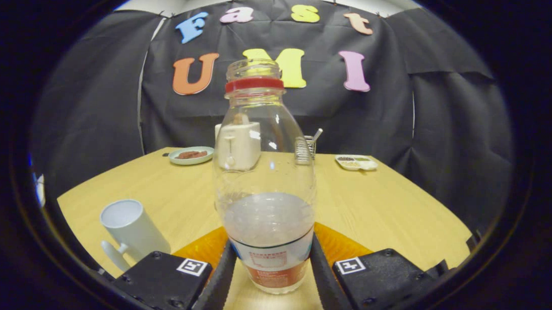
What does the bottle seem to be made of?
Clear plastic

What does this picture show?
A gripper is around a clear bottle partly filled with cloudy liquid, with a tipped-over mug, dishes and other items nearby and colourful letters on a dark backdrop.

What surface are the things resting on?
They are on a light wooden table.

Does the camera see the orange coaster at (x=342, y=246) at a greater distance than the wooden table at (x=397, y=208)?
nope

